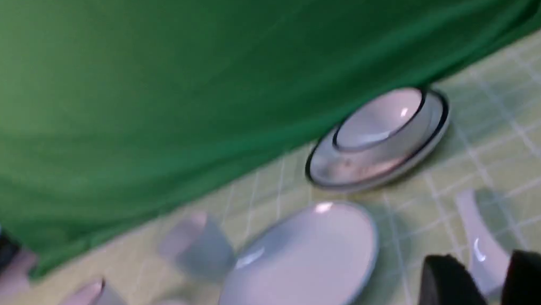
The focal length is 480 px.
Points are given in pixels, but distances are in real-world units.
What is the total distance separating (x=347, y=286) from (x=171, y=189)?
458 millimetres

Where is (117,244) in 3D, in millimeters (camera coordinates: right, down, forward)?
(-270, 164, 879)

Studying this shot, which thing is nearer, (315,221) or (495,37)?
(315,221)

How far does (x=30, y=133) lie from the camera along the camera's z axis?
802 mm

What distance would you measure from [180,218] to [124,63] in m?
0.255

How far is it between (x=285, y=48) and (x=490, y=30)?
26.4 centimetres

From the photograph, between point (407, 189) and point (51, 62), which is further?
point (51, 62)

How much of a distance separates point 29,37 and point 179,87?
219mm

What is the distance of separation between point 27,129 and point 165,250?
39.7cm

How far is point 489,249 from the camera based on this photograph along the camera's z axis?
1.159ft

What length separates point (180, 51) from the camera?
69.0cm

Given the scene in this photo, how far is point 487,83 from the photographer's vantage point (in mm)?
563

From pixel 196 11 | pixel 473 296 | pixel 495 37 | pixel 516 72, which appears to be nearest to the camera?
pixel 473 296

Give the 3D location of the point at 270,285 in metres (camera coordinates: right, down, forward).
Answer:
(0.000, 0.135, 0.490)

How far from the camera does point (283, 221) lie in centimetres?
56.4

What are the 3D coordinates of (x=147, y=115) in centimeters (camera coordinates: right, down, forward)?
(-18.6, -5.5, 75.1)

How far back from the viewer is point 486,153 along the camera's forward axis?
463 mm

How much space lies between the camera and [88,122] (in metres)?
0.773

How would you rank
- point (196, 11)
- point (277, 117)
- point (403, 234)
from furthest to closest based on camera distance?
point (277, 117) → point (196, 11) → point (403, 234)

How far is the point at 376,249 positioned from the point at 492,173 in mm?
130

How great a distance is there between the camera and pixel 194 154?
2.515 ft

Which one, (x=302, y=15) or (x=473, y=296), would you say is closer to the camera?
(x=473, y=296)

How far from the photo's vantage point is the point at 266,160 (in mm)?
746
